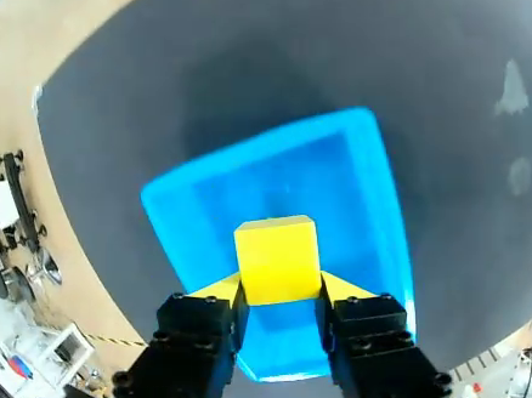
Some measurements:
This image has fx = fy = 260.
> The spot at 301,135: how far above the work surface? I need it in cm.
6.9 centimetres
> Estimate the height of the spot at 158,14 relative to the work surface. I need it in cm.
0.0 centimetres
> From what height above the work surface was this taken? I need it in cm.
22.3 centimetres
